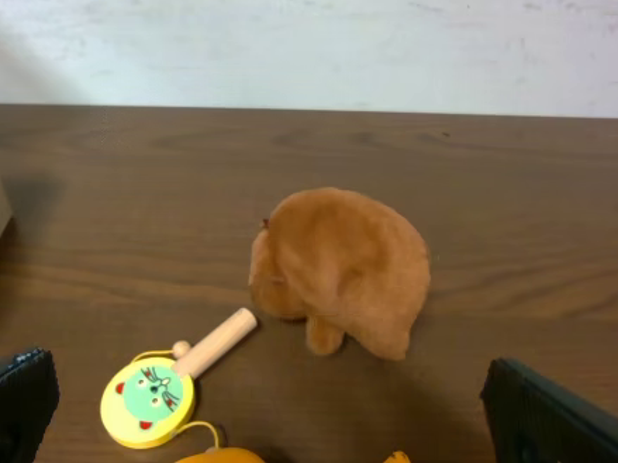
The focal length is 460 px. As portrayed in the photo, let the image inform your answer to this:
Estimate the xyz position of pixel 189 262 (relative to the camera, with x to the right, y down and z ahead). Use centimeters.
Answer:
(-9.1, 2.3, 34.1)

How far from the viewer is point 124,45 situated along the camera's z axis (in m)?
0.53

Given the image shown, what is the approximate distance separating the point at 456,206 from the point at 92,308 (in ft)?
1.03

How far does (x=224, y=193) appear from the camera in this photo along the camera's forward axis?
1.377ft

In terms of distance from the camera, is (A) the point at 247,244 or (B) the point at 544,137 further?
(B) the point at 544,137

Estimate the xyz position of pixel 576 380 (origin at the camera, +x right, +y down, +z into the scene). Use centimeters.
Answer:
(15.4, 8.6, 28.0)

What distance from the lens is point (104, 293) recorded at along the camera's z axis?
0.31 m

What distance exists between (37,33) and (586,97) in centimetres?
68.6

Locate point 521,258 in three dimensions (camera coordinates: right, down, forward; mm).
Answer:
(163, 20, 369)

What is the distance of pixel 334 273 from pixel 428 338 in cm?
9.1

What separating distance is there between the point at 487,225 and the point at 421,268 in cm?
17.8

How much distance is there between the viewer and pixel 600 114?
2.021 ft

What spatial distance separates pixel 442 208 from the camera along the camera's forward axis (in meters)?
0.42

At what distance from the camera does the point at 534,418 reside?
84 mm

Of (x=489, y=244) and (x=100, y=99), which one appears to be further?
(x=100, y=99)

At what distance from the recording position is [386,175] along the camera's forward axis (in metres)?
0.46

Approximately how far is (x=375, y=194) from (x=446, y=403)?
214 mm

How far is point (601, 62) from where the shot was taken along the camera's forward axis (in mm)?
579

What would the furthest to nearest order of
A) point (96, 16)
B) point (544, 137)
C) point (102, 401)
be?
point (544, 137), point (96, 16), point (102, 401)

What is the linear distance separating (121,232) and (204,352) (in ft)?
0.51

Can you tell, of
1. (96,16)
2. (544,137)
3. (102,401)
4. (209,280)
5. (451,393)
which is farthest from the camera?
(544,137)

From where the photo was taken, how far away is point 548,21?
54.7cm

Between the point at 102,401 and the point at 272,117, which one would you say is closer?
the point at 102,401
